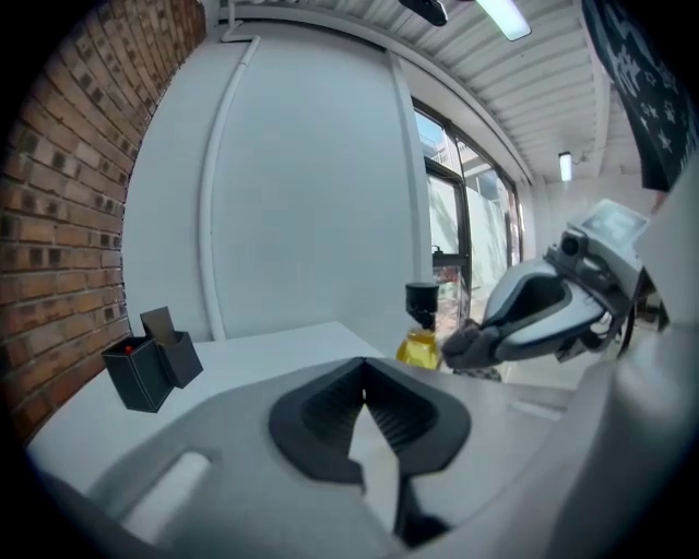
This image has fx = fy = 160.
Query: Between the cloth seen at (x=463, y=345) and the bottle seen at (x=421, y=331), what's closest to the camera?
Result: The cloth.
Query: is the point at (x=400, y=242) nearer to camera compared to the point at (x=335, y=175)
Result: Nope.
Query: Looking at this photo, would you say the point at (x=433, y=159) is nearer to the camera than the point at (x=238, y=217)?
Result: Nope.
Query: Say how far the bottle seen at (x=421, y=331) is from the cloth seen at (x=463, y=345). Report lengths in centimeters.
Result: 4.4 cm.
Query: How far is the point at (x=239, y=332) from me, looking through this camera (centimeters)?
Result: 48.5 cm.
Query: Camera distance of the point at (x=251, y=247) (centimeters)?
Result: 48.9 cm.
